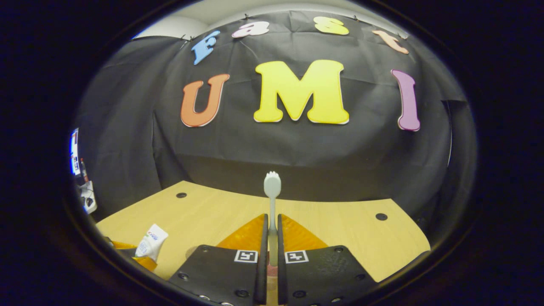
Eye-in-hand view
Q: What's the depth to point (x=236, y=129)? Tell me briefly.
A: The camera is 50.8 cm from point (x=236, y=129).
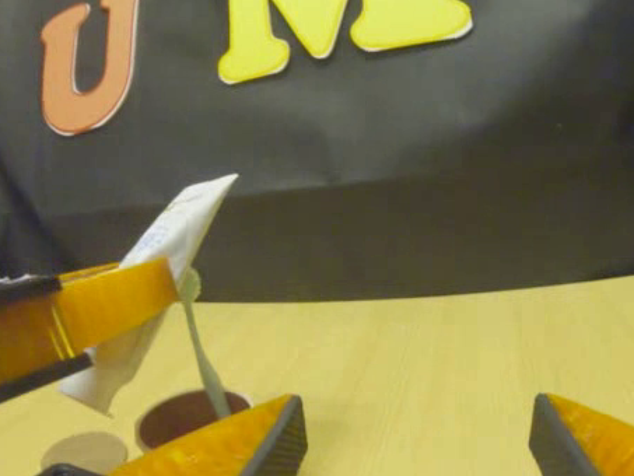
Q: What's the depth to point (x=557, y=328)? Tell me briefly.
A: The camera is 39.2 cm from point (x=557, y=328).
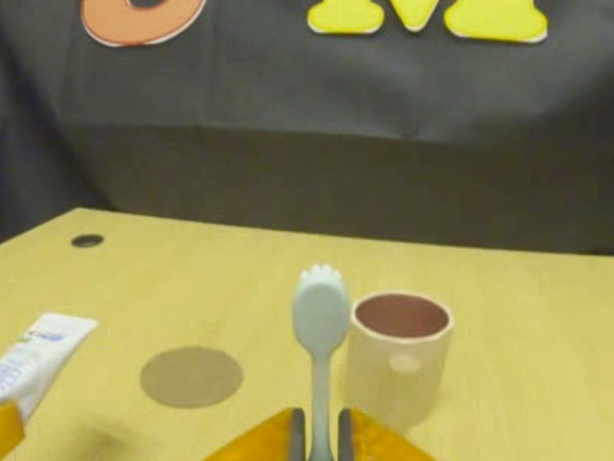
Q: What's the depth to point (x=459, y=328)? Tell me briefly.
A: The camera is 46.0 cm from point (x=459, y=328).
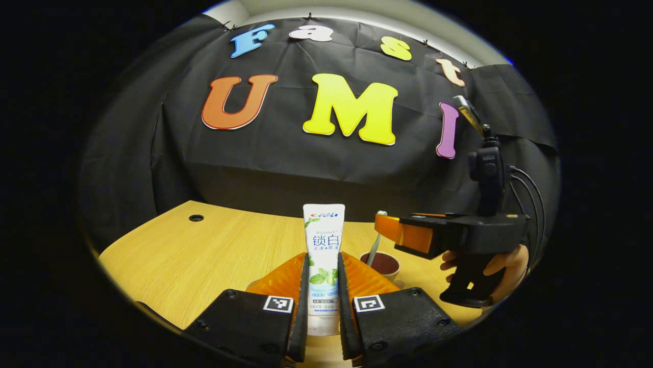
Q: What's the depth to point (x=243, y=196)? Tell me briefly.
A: The camera is 52.8 cm from point (x=243, y=196).
